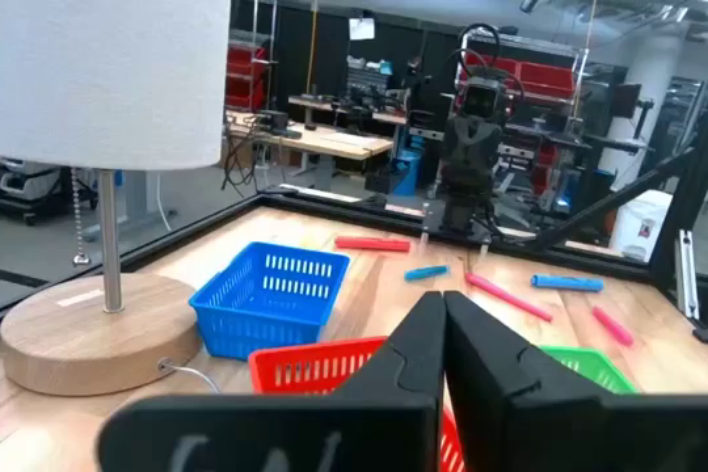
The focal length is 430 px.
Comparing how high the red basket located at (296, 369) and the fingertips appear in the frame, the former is lower.
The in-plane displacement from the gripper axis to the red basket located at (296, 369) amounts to 9.2 cm left and 14.0 cm down.
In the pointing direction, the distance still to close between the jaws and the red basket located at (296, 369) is 16.3 cm.
